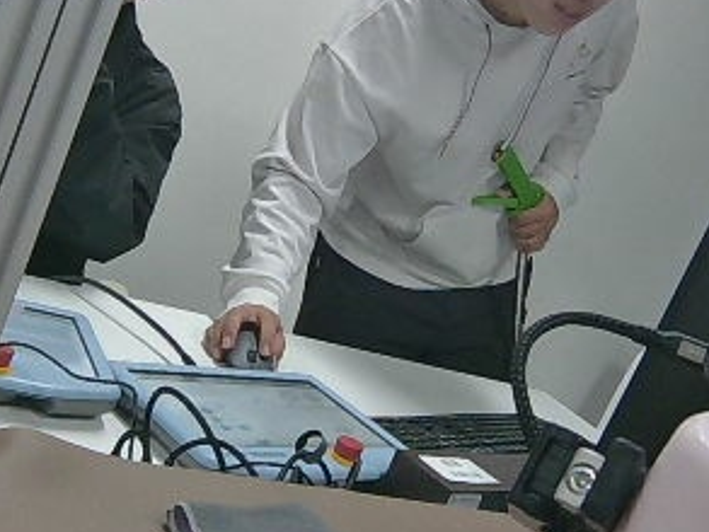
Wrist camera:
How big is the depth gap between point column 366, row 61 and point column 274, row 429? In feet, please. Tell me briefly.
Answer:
1.5 feet more distance.
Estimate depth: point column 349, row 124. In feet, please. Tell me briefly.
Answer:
About 5.3 feet from the camera.
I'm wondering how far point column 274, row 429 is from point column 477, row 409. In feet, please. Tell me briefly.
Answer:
It's about 1.8 feet.
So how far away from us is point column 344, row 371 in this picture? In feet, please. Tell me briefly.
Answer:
About 5.1 feet from the camera.
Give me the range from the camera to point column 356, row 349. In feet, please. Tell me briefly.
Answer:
I'd say 5.6 feet.
